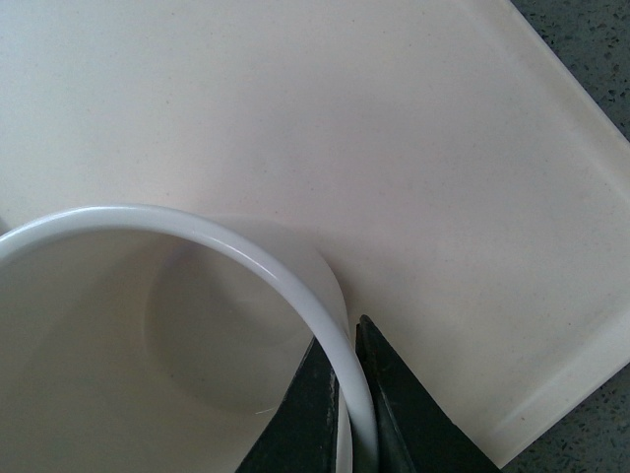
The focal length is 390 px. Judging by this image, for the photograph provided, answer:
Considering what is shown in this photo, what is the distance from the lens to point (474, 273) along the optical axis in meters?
0.163

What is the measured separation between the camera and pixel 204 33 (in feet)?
0.523

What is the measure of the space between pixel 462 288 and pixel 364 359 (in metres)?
0.096

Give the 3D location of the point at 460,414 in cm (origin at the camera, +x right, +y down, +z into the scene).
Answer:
(6.1, 7.3, 16.4)

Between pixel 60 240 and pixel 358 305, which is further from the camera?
pixel 358 305

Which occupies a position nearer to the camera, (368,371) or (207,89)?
(368,371)

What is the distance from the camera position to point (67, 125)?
160 mm

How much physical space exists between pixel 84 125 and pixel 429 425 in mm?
168

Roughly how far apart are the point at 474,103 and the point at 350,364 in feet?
0.441

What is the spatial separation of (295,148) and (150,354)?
0.101 meters

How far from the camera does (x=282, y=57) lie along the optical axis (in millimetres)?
160

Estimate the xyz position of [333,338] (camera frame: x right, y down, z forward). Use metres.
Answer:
(0.003, 0.017, 0.070)

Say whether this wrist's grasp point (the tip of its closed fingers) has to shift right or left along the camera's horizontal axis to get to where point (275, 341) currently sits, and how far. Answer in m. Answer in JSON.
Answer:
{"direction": "left", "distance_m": 0.024}

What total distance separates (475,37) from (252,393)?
0.174 meters

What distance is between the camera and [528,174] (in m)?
0.163

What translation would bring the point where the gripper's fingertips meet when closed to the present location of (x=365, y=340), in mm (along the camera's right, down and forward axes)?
(3, -1, -14)

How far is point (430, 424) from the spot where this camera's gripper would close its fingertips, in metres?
0.038

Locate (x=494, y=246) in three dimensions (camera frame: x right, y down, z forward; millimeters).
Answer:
(75, 2, 163)

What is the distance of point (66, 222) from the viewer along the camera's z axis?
0.227 feet

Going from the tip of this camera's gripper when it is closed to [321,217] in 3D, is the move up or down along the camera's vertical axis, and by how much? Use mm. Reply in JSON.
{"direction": "up", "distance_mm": 32}

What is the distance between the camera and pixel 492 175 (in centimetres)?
16.2

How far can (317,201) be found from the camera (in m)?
0.162

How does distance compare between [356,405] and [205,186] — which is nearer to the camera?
[356,405]

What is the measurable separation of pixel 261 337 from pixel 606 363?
0.459 ft

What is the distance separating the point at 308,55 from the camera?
16.0 centimetres
